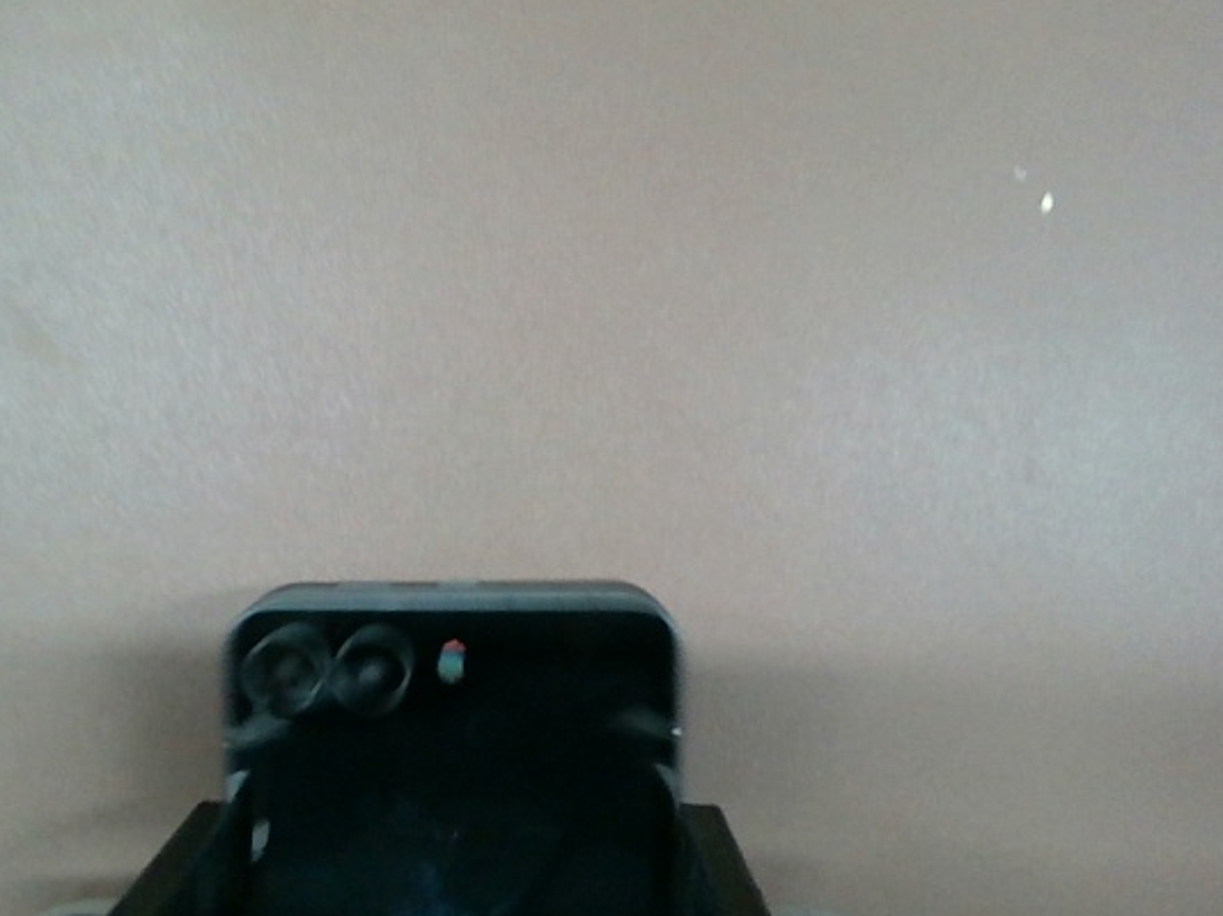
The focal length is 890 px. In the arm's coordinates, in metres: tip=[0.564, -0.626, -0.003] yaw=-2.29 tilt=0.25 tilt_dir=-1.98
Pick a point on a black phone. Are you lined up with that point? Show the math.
Black phone: pixel (455, 749)
Where the gripper would land: (460, 837)
Offset right in the image ≈ -0.006 m
Offset up in the image ≈ 0.027 m
Image right, in the arm's axes = (cos(yaw), sin(yaw)) = (cos(-2.29), sin(-2.29)) = (-0.659, -0.752)
Image up, in the arm's axes = (-sin(yaw), cos(yaw)) = (0.752, -0.659)
Move = offset right × image right + offset up × image up = -0.006 × (-0.659, -0.752) + 0.027 × (0.752, -0.659) = (0.024, -0.013) m
Target = tip + move = (0.564, -0.626) + (0.024, -0.013) = (0.588, -0.639) m
Distance to move = √(0.024² + (-0.013)²) = 0.027 m
Lined up (within 0.02 m)? 0.027 ≥ 0.02, so no
